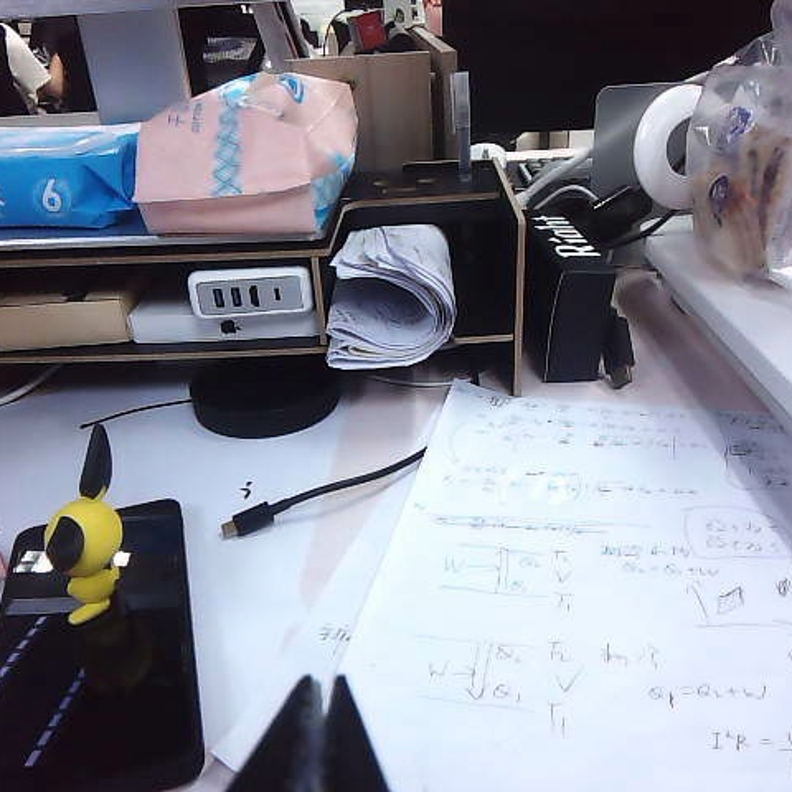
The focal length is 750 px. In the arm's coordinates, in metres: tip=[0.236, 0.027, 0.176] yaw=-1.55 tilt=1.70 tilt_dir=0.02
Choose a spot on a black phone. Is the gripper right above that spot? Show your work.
Black phone: at (93, 677)
Spot straight below the gripper: below the picture
Offset right in the picture ≈ -0.121 m
Offset up in the picture ≈ 0.148 m
Picture right, in the arm's axes = (cos(yaw), sin(yaw)) = (cos(-1.55), sin(-1.55)) = (0.021, -1.000)
Picture up, in the arm's axes = (-sin(yaw), cos(yaw)) = (1.000, 0.021)
Move = offset right × picture right + offset up × picture up = -0.121 × (0.021, -1.000) + 0.148 × (1.000, 0.021) = (0.145, 0.124) m
Target = tip + move = (0.236, 0.027) + (0.145, 0.124) = (0.381, 0.151) m
Length of the move = √(0.145² + 0.124²) = 0.191 m
Lined up (within 0.02 m)? 0.191 ≥ 0.02, so no
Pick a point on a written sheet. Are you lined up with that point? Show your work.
Written sheet: at (639, 611)
Spot straight below the gripper: below the picture
Offset right in the picture ≈ 0.099 m
Offset up in the picture ≈ 0.186 m
Picture right, in the arm's axes = (cos(yaw), sin(yaw)) = (cos(-1.55), sin(-1.55)) = (0.021, -1.000)
Picture up, in the arm's axes = (-sin(yaw), cos(yaw)) = (1.000, 0.021)
Move = offset right × picture right + offset up × picture up = 0.099 × (0.021, -1.000) + 0.186 × (1.000, 0.021) = (0.188, -0.095) m
Target = tip + move = (0.236, 0.027) + (0.188, -0.095) = (0.424, -0.068) m
Length of the move = √(0.188² + (-0.095)²) = 0.211 m
Lined up (within 0.02 m)? 0.211 ≥ 0.02, so no
